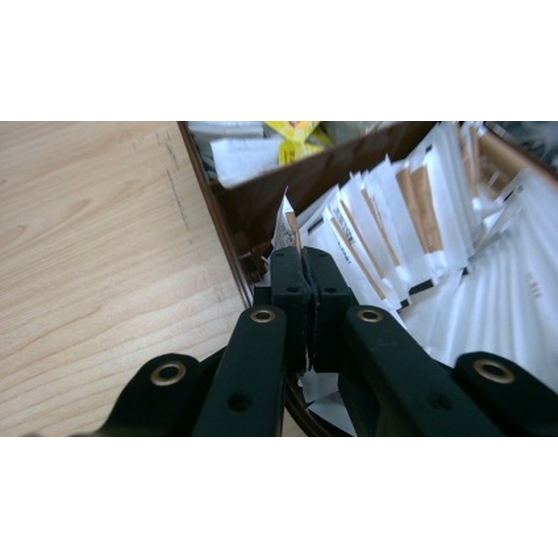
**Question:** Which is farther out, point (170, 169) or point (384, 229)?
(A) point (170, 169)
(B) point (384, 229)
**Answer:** (A)

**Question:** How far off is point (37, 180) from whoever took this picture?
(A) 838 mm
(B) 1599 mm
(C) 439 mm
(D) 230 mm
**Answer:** (D)

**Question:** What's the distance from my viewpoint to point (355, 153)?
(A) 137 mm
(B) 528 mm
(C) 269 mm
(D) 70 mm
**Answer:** (A)

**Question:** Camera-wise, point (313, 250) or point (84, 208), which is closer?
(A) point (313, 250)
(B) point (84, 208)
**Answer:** (A)

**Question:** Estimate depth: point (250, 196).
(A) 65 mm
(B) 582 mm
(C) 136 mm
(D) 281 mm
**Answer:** (C)

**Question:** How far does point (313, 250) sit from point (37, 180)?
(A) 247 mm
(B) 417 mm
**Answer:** (A)

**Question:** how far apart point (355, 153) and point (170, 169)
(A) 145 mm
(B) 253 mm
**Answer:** (A)

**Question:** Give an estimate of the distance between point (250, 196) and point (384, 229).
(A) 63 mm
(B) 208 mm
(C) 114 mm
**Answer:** (A)

